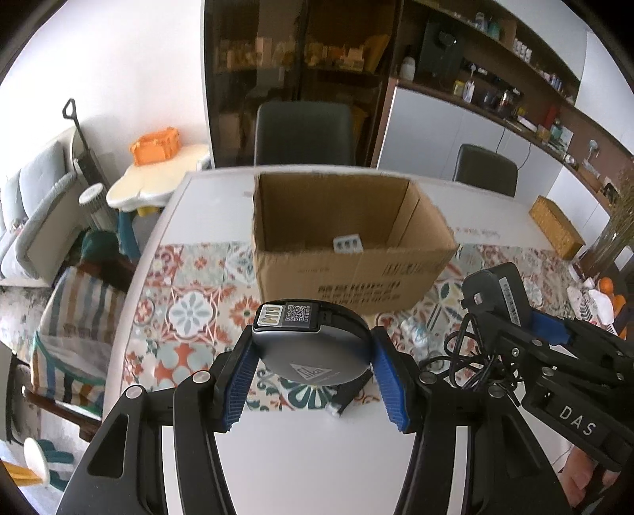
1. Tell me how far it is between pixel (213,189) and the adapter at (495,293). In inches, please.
23 in
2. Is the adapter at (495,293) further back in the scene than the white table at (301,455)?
nope
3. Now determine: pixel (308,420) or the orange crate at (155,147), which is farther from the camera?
the orange crate at (155,147)
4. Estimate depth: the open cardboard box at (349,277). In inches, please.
10 in
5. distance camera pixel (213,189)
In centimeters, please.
54 cm
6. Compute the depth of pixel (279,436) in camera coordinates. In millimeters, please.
242 mm
